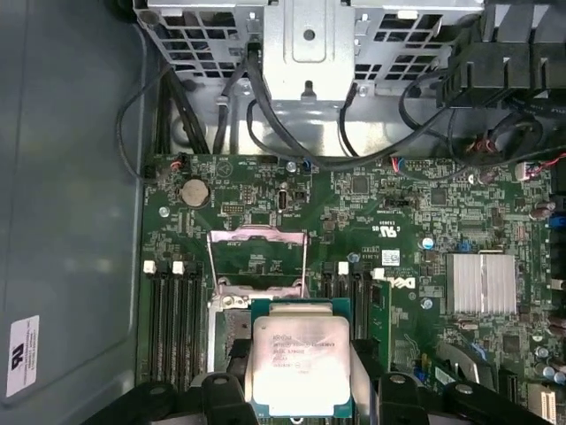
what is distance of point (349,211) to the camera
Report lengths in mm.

260

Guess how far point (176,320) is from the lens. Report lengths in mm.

255

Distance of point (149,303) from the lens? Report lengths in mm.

255

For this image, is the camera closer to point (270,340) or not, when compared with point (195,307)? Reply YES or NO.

YES

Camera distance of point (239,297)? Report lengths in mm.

252

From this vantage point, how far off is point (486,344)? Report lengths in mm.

251

